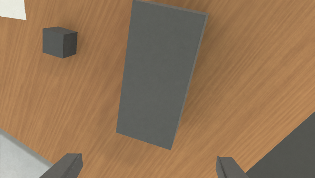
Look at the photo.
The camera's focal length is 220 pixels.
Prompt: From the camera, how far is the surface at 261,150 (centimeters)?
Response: 27.2 cm

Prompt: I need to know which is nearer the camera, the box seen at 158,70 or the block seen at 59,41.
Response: The box

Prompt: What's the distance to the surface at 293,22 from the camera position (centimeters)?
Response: 21.6 cm

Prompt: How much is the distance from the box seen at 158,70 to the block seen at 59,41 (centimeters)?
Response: 13.6 cm

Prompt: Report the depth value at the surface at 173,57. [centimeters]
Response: 19.7 cm

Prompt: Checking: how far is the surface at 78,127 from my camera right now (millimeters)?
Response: 339 mm

